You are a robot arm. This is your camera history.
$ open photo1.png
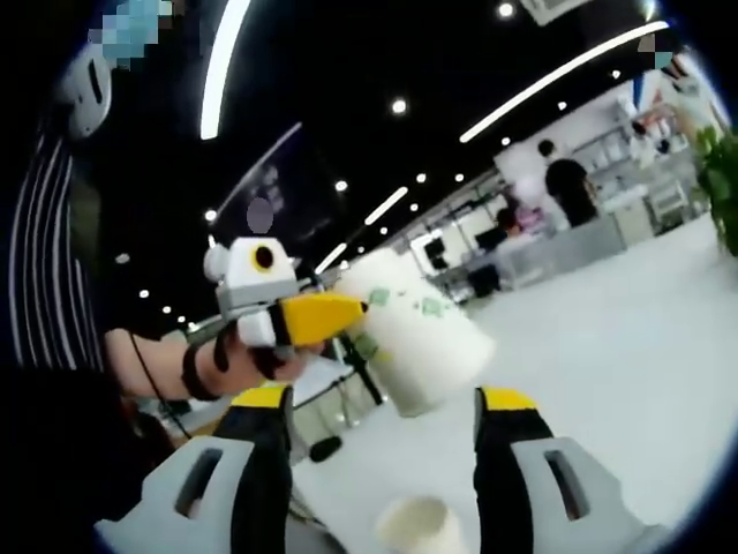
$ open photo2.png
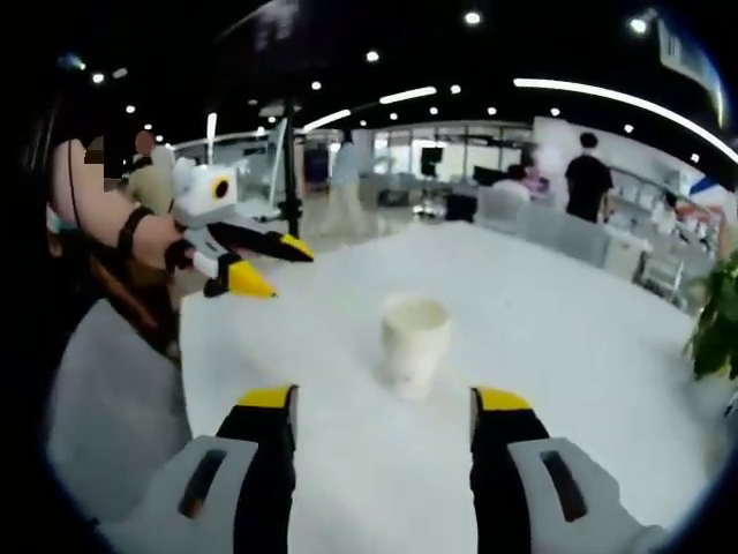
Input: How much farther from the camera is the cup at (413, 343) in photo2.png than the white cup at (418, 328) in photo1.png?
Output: 12cm
